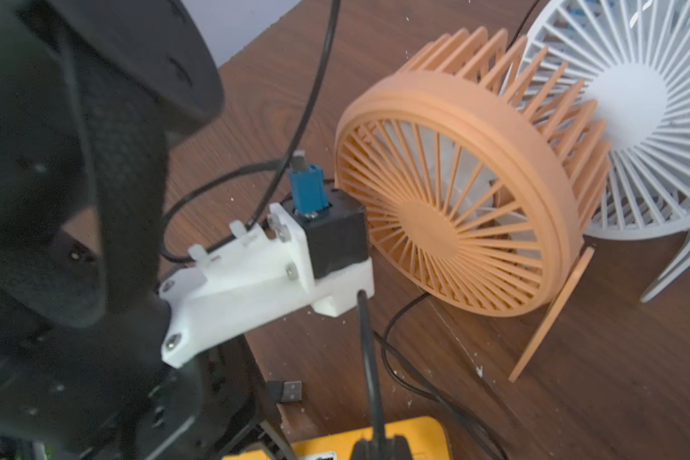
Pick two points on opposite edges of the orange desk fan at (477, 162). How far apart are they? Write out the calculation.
Real size ≈ 10.9 cm
Opposite edges: (390, 76), (584, 268)
Size in pixels = √((584 − 390)² + (268 − 76)²) = 273 px
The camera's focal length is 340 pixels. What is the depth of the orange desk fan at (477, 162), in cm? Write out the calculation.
Depth = focal length × real size / size in pixels = 340 × 10.9 / 273 = 13.6 cm
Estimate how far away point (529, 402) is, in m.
0.201
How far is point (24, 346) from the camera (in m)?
0.098
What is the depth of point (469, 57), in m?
0.146
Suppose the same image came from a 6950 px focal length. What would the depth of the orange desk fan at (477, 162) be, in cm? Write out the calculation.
Depth = focal length × real size / size in pixels = 6950 × 10.9 / 273 = 277.5 cm
